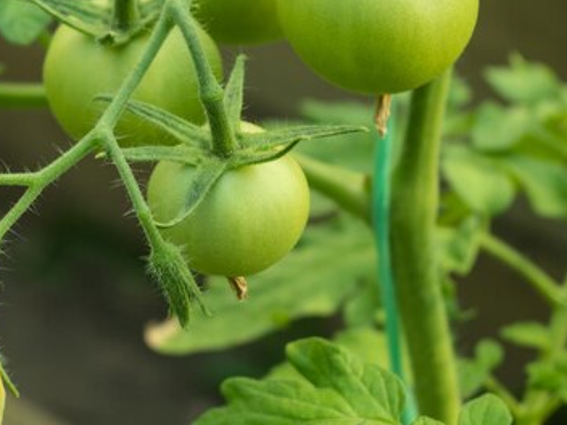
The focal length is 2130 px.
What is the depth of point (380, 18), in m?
0.53
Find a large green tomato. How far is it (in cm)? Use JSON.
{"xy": [379, 12], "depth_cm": 53.0}
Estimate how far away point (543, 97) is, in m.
0.84
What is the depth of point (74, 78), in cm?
56.0
